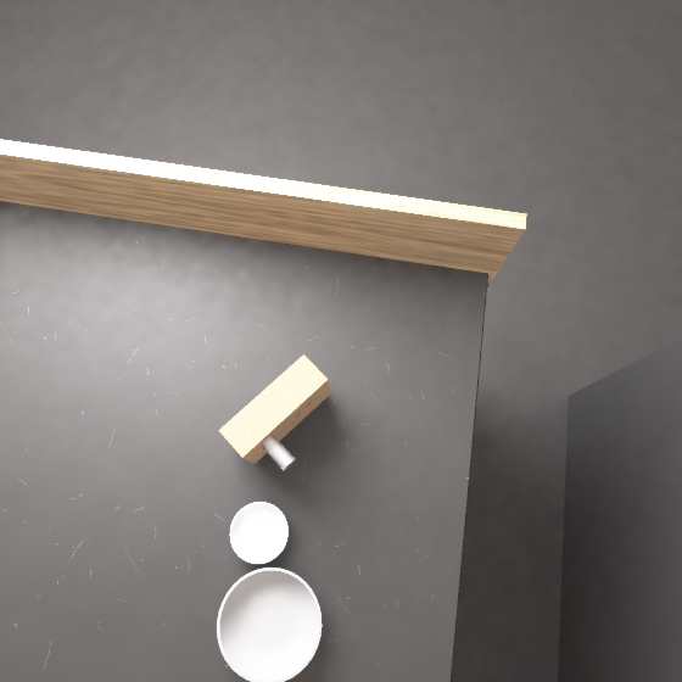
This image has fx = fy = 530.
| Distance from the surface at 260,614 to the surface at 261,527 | 9 cm |
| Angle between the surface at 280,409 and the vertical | 90° |
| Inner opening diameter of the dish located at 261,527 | 6 cm |
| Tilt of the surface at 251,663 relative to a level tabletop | 42° |
